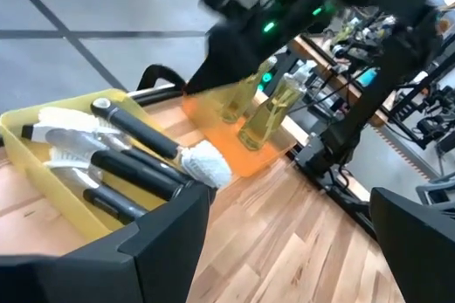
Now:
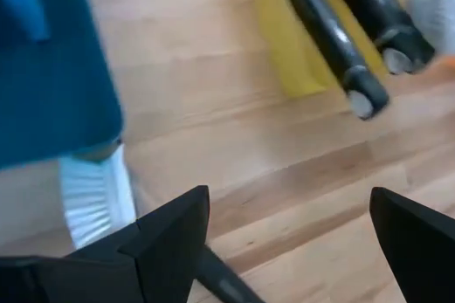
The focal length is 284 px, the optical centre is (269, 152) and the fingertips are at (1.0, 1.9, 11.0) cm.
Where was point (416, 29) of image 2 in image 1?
[195, 180]
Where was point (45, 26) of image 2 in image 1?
out of view
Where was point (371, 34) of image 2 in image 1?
[165, 197]
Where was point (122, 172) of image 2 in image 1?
out of view
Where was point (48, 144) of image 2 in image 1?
out of view
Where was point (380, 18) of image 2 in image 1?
[165, 187]
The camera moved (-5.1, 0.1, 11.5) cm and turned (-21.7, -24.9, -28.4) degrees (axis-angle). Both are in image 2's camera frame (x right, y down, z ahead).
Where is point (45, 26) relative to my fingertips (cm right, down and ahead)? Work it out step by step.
Same point in image 1: out of view, so can't triangulate
Depth ≈ 22.4 cm
Right of the camera ≈ -17.9 cm
Down from the camera ≈ -10.1 cm
Offset = (right, down, depth) - fingertips = (-17.9, -10.1, 22.4) - (1.0, 1.9, 11.0) = (-18.9, -12.0, 11.4) cm
Between the fingers? no
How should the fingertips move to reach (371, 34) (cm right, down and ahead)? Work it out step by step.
Same point in image 1: (165, 197)
Lens distortion: small
Without the rotation = (165, 197) rotated by (21.7, 24.9, 28.4) degrees = (306, 67)
Parallax in x = 306 - 371 = -65 px
Pixels from centre = 306 - 269 = 37 px
Depth = (focal length × move right - pixels from centre × move ahead) / parallax = (284 × (-5.1) - 37 × 11.5) / (-65) = (-1448.4 - 425.5) / (-65) = -1873.9 / (-65) = 28.8 cm
Right of the camera ≈ 10.5 cm
Down from the camera ≈ -12.1 cm
Offset = (right, down, depth) - fingertips = (10.5, -12.1, 28.8) - (1.0, 1.9, 11.0) = (9.5, -14.0, 17.8) cm
Between the fingers? no
